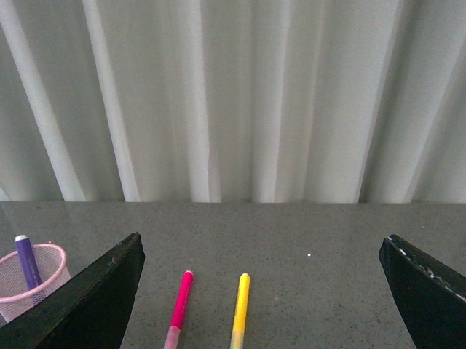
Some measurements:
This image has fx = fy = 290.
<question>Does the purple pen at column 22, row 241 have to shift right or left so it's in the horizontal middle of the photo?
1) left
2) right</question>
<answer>2)</answer>
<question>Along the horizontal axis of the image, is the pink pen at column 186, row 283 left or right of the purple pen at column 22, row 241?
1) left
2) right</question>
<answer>2)</answer>
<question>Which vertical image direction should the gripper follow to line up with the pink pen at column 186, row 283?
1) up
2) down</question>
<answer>2)</answer>
